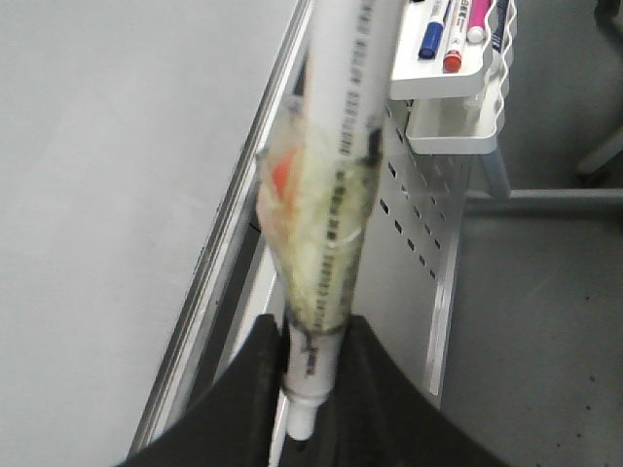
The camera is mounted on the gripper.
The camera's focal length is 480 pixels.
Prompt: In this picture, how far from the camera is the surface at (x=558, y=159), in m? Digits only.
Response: 1.057

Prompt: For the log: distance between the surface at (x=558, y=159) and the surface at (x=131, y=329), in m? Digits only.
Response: 1.074

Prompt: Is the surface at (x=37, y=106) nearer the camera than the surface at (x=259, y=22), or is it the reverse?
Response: surface at (x=37, y=106)

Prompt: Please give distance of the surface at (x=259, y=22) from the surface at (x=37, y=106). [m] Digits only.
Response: 0.133

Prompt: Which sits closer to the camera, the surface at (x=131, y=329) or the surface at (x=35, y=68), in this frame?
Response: surface at (x=35, y=68)

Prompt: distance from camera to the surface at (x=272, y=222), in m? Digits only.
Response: 0.097

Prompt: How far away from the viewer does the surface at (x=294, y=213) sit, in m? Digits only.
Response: 0.090

